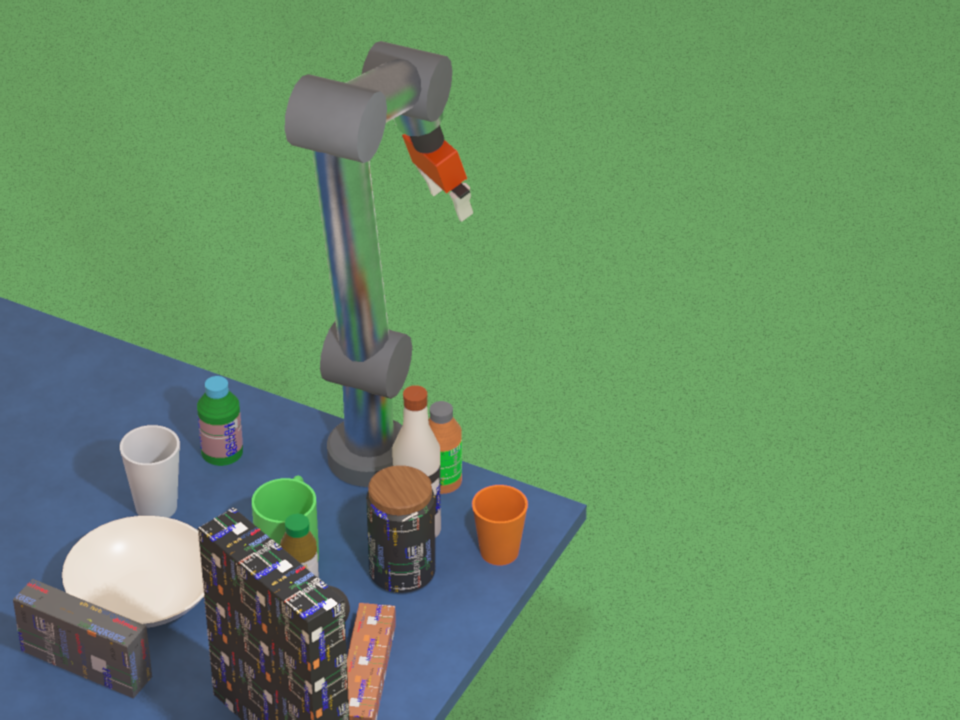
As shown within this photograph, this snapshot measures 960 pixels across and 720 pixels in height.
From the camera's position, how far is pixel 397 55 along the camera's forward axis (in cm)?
327.2

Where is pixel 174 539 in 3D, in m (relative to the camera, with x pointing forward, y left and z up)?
(3.290, 0.390, -0.229)

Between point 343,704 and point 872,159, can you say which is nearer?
point 343,704

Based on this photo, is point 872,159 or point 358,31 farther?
point 358,31

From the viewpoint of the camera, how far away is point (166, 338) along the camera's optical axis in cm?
481.3

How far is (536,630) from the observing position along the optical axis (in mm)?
4242

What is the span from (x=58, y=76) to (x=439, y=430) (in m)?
2.40

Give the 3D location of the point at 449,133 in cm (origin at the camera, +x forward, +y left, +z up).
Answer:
(531.8, 6.3, 46.7)

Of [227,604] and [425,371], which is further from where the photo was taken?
[425,371]

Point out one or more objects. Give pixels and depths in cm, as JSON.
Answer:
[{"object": "bottle", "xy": [447, 445], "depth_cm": 334.1}, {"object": "box", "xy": [369, 659], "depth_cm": 312.0}]

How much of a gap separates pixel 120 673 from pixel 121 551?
23.3cm

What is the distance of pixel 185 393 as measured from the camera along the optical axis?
3.55m

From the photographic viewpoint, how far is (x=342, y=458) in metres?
3.40

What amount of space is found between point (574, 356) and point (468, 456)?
0.34 m

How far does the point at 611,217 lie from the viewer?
5.10 metres

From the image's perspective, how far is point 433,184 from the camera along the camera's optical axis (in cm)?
349.8

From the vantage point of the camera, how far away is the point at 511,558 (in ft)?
10.80

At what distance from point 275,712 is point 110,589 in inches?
14.12
